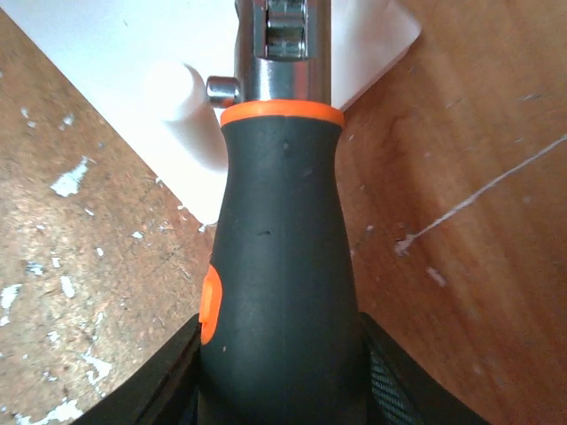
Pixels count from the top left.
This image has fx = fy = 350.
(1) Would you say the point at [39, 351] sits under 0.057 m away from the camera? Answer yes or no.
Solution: no
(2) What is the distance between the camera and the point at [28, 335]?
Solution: 13.6 cm
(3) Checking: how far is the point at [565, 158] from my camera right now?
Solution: 15.4 cm
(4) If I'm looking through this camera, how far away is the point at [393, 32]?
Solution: 13.9 cm
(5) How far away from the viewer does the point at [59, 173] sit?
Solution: 14.3 cm
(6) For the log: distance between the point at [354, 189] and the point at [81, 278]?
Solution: 11.9 cm
